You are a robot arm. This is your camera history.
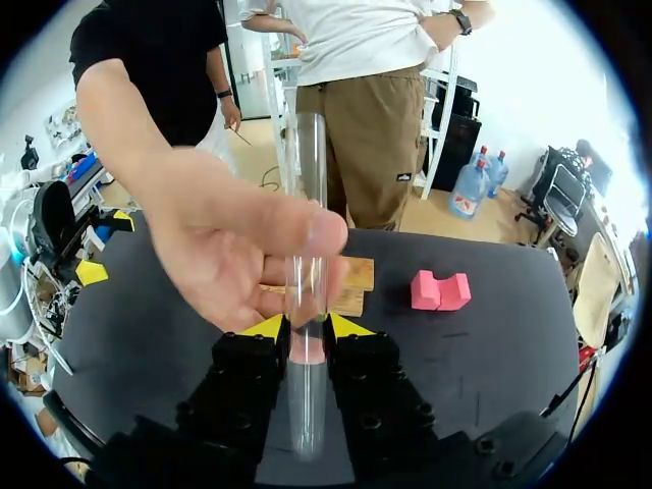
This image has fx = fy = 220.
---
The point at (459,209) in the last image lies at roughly 1318 millimetres from the camera.
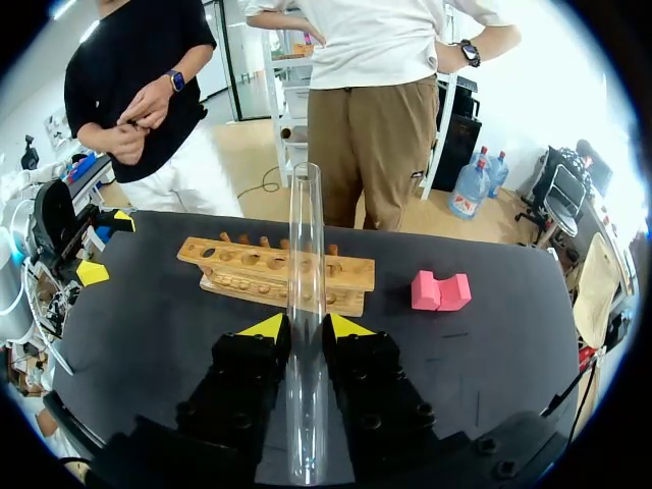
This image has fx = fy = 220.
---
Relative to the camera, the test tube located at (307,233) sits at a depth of 119 millimetres.
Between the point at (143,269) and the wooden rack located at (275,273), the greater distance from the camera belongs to the point at (143,269).
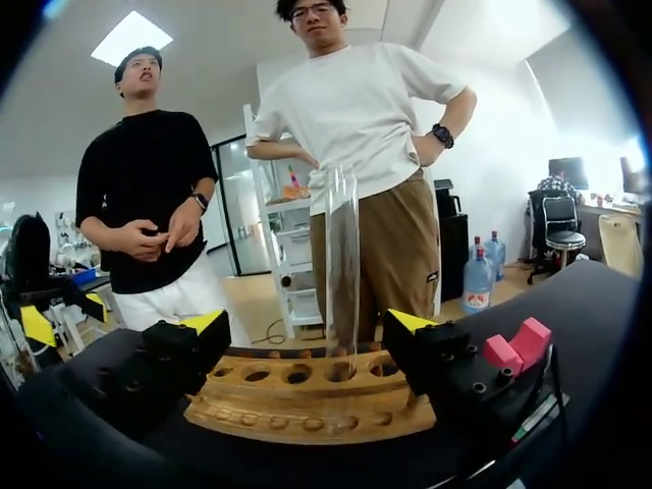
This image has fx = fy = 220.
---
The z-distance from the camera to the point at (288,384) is 114 millimetres.
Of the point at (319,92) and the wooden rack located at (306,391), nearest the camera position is the wooden rack located at (306,391).
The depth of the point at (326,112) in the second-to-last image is 490 millimetres.
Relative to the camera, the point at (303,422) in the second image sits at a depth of 83 millimetres.
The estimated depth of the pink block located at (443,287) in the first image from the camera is 259 millimetres.
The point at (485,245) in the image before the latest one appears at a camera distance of 327 millimetres.
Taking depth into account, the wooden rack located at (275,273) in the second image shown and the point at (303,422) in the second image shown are 153 millimetres apart.
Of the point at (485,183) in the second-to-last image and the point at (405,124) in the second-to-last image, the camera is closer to the point at (405,124) in the second-to-last image.
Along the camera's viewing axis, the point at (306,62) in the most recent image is 530 millimetres out.
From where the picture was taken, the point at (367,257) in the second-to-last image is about 328 millimetres away.
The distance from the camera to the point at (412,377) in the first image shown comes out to 204 millimetres.
